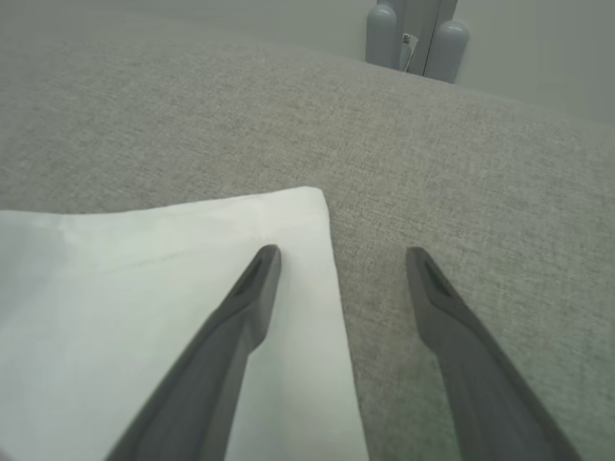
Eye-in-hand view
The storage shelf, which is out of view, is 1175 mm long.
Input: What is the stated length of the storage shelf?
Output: The storage shelf is 1175 mm long.
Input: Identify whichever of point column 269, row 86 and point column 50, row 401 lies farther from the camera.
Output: point column 269, row 86
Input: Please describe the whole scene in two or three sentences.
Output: A plain white, fabric-like sheet lies on a grey textured surface, with one of its corners near the middle of the view. Two dark grey gripper fingers extend upward from the bottom of the picture, one of them over the sheet. At the top, part of a grey object with two rounded, post-like ends is visible in the background.
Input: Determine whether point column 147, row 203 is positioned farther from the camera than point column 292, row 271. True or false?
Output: true
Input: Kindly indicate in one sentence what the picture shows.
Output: The picture shows two dark gripper fingers near the corner of a white, fabric-like sheet on a grey textured surface.
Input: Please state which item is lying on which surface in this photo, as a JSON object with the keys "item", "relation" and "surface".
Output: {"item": "white fabric-like sheet", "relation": "on", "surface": "grey textured surface"}
